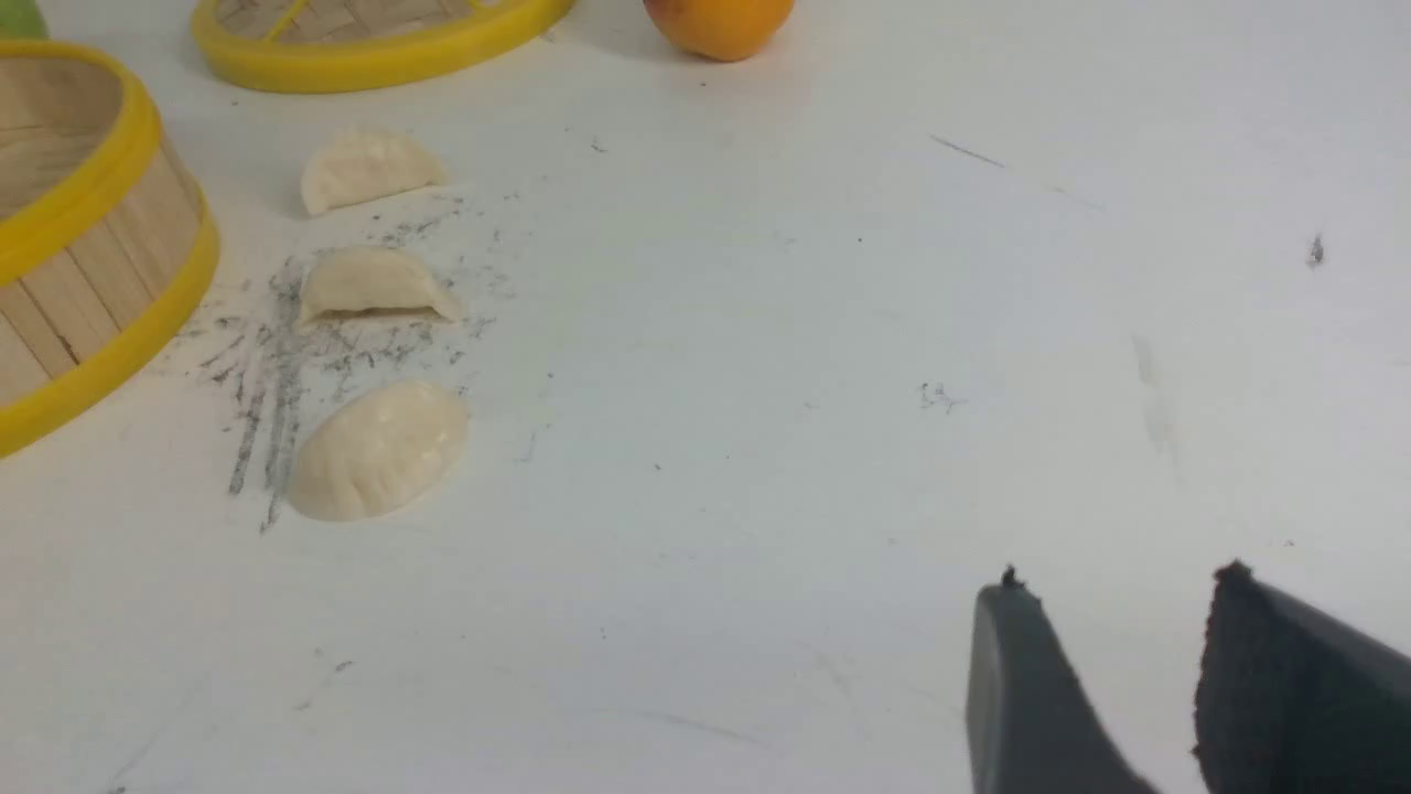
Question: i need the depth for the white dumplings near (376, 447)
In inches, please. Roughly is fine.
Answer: About 12 in from the camera.

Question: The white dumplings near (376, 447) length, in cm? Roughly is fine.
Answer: My estimate is 6 cm.

